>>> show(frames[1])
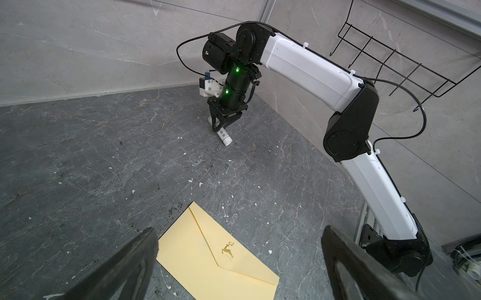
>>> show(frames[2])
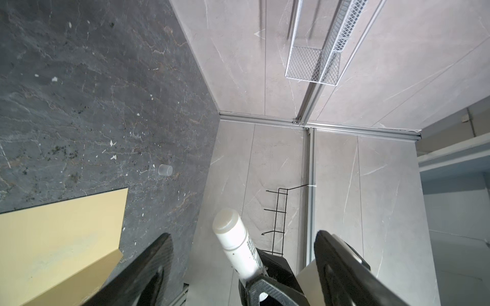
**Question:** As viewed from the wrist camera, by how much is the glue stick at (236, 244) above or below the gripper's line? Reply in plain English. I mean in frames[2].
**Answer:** In the wrist view, the vertical jog that puts the tool tip in line with the glue stick at (236, 244) is 3.8 centimeters down.

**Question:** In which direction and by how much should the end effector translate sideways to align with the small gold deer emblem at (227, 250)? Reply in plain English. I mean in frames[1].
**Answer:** The side offset from the fingertips to the small gold deer emblem at (227, 250) works out to 2.2 centimeters left.

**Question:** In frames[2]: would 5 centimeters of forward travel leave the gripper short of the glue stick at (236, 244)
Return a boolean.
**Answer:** False

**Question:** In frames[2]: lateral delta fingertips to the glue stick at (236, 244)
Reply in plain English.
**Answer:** The left/right displacement of the glue stick at (236, 244) relative to the tool tip is 0.5 centimeters left.

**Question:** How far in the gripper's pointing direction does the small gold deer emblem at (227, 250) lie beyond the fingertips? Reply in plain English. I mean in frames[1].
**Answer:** For the fingertips to be even with the small gold deer emblem at (227, 250), the arm must advance 14.0 centimeters.

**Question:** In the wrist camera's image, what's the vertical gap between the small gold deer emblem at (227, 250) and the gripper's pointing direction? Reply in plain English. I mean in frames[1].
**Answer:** Viewed through the wrist-mounted camera, the small gold deer emblem at (227, 250) is displaced vertically from the gripper's boresight by 23.1 centimeters down.

